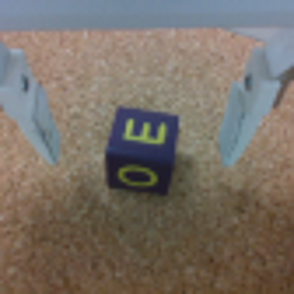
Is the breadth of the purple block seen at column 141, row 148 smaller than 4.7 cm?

yes

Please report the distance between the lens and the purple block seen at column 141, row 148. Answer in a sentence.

Along the camera's viewing axis, the purple block seen at column 141, row 148 is 19.0 cm out.

